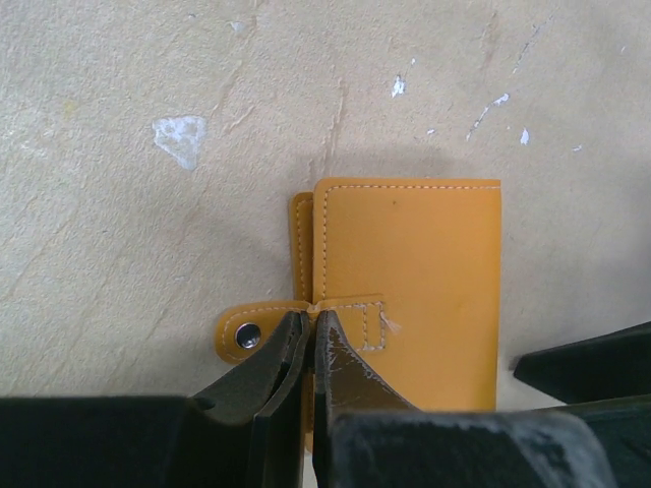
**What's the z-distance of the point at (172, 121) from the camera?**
approximately 14.1 centimetres

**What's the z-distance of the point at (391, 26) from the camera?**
approximately 16.7 centimetres

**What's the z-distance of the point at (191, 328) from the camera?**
approximately 15.1 centimetres

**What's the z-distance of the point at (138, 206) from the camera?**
approximately 14.0 centimetres

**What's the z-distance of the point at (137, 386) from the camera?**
approximately 14.6 centimetres

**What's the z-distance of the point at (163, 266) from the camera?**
approximately 14.5 centimetres

